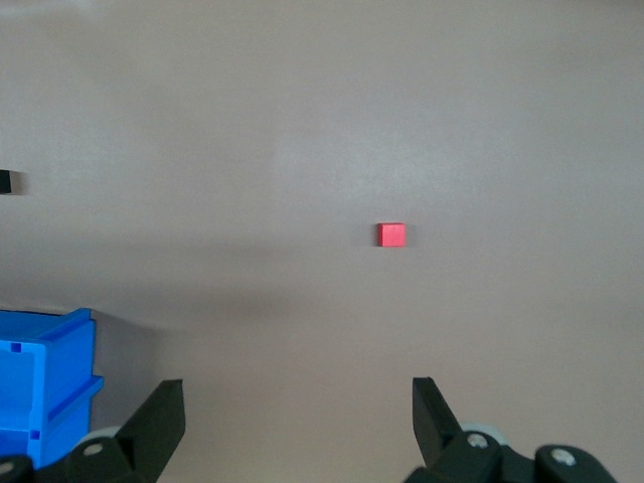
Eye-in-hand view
> How far back from the lens is the spot at pixel (598, 373)?
about 66.2 cm
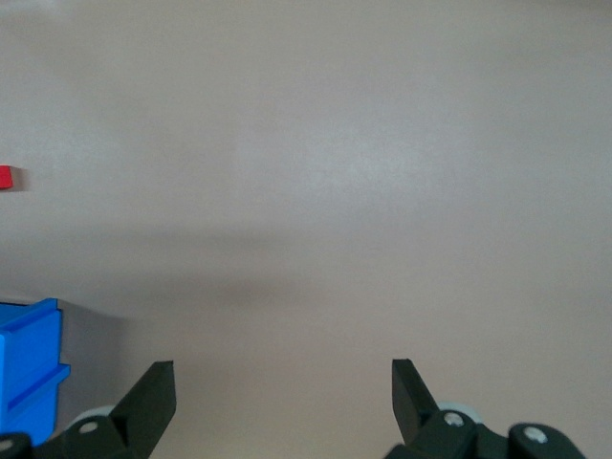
> How far back from the lens is the spot at pixel (55, 381)?
about 60.7 cm
